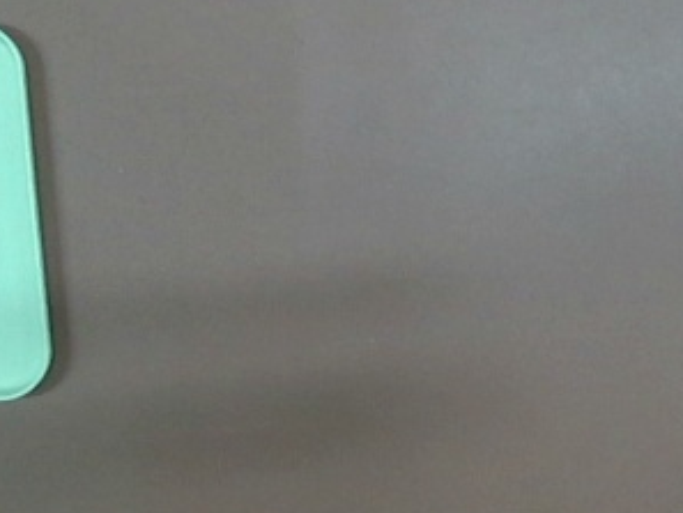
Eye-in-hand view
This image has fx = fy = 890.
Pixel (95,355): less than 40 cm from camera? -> no
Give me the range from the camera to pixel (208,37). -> 63.0 cm
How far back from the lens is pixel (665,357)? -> 61.1 cm
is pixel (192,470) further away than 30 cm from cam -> yes
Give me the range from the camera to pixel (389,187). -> 62.4 cm
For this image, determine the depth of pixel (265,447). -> 65.7 cm
